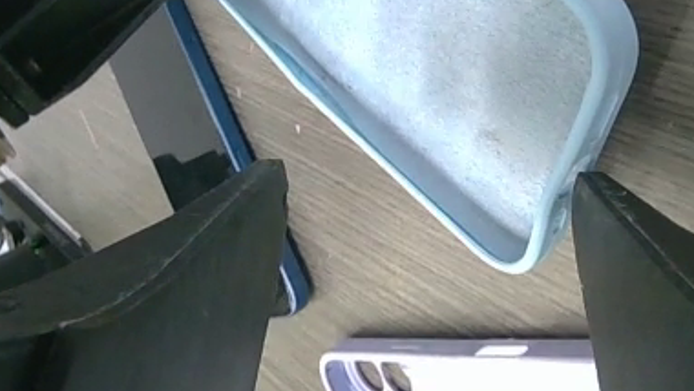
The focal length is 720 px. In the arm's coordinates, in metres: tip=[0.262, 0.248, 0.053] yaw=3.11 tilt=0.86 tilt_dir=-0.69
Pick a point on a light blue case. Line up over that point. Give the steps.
Light blue case: pixel (462, 50)
Spot straight below the gripper: (509, 143)
Gap right in the image ≈ -0.016 m
Gap up in the image ≈ 0.019 m
Image right, in the arm's axes = (cos(yaw), sin(yaw)) = (cos(3.11), sin(3.11)) = (-1.000, 0.032)
Image up, in the arm's axes = (-sin(yaw), cos(yaw)) = (-0.032, -1.000)
Move = gap right × image right + gap up × image up = -0.016 × (-1.000, 0.032) + 0.019 × (-0.032, -1.000) = (0.015, -0.020) m
New position = tip + move = (0.262, 0.248) + (0.015, -0.020) = (0.277, 0.228) m
Length of the move = √(0.015² + (-0.020)²) = 0.025 m
Lined up already (within 0.02 m)? 0.025 ≥ 0.02, so no
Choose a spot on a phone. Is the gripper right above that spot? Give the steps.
Phone: pixel (178, 105)
Spot straight below the gripper: (509, 143)
Gap right in the image ≈ -0.164 m
Gap up in the image ≈ -0.038 m, ignoring height (the point only appears above the landing spot because of the viewpoint)
Image right, in the arm's axes = (cos(yaw), sin(yaw)) = (cos(3.11), sin(3.11)) = (-1.000, 0.032)
Image up, in the arm's axes = (-sin(yaw), cos(yaw)) = (-0.032, -1.000)
Move = gap right × image right + gap up × image up = -0.164 × (-1.000, 0.032) + (-0.038) × (-0.032, -1.000) = (0.165, 0.033) m
New position = tip + move = (0.262, 0.248) + (0.165, 0.033) = (0.427, 0.281) m
Length of the move = √(0.165² + 0.033²) = 0.168 m
Lined up (within 0.02 m)? 0.168 ≥ 0.02, so no
